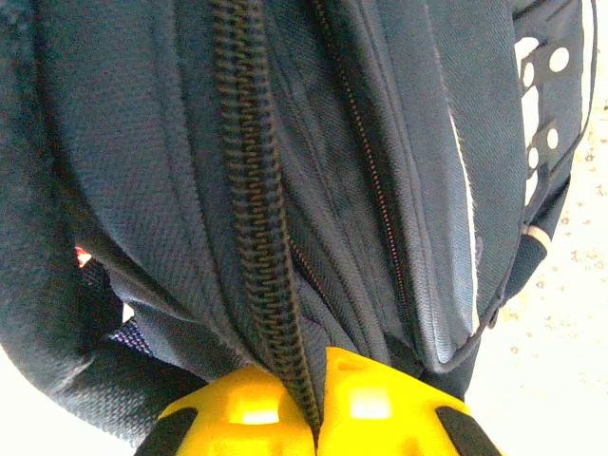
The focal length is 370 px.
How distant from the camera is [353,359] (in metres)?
0.08

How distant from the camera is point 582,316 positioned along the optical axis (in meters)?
0.55

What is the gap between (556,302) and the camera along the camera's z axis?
1.887 feet

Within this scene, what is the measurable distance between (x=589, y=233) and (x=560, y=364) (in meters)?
0.21

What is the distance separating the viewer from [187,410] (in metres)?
0.06

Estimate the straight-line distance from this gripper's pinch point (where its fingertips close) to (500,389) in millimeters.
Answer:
598

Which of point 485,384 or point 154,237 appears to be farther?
point 485,384

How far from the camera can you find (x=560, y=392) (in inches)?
21.00

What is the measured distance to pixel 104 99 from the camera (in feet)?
0.22

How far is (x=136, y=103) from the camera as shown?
66 millimetres

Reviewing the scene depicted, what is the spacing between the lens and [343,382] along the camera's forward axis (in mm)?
71

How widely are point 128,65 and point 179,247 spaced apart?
34 millimetres

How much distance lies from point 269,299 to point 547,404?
64.1cm

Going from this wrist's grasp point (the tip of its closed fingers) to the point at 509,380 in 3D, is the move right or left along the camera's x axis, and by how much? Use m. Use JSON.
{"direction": "right", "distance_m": 0.322}

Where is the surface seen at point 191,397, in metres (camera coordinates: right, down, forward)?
(-0.020, 0.031, 0.067)

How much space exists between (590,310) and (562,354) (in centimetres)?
7.8

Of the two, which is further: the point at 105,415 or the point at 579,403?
the point at 579,403

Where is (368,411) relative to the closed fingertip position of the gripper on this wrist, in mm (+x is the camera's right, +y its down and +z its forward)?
(9, -3, -30)

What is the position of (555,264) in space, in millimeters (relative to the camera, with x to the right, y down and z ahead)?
(408, 59, 593)

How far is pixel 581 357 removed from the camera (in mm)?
533

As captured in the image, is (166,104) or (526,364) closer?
(166,104)

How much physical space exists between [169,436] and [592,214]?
72.0 cm

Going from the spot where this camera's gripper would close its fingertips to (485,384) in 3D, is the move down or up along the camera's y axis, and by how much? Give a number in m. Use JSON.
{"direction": "down", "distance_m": 0.186}

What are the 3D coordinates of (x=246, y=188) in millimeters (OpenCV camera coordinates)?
(-10, -7, 66)
